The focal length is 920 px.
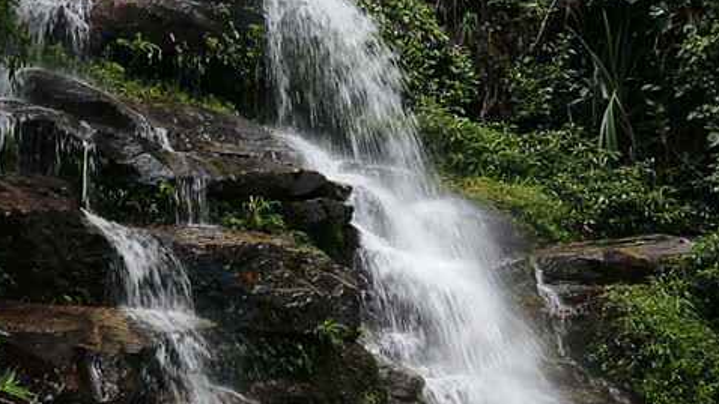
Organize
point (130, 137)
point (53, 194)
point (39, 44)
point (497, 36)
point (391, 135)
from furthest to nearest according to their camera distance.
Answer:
point (497, 36) > point (391, 135) > point (39, 44) > point (130, 137) > point (53, 194)

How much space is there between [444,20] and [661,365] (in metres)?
7.94

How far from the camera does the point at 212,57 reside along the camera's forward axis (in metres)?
11.7

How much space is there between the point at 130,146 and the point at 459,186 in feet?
17.8

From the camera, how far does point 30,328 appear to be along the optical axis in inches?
223

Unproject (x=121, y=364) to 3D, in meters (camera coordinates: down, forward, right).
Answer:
(1.05, 5.81, -1.54)

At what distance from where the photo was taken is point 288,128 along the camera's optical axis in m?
12.3

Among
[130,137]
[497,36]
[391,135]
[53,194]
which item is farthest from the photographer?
[497,36]

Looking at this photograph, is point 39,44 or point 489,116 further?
point 489,116

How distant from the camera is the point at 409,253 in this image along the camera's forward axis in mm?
10270

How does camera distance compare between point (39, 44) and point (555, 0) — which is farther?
point (555, 0)

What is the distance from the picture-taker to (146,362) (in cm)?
616

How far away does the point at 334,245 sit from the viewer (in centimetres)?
895

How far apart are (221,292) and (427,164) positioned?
20.4ft

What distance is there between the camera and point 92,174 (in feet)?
26.3

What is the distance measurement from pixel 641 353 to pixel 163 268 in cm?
476

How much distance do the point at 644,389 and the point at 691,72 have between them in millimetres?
5279

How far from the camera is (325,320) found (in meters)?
7.27

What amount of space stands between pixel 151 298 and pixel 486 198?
6114 millimetres

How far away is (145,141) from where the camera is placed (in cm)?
855

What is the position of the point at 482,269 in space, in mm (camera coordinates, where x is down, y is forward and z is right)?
(757, 10461, 1351)

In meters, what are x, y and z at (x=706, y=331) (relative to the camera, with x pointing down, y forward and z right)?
(1.30, 9.62, 3.45)

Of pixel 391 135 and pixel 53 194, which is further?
pixel 391 135
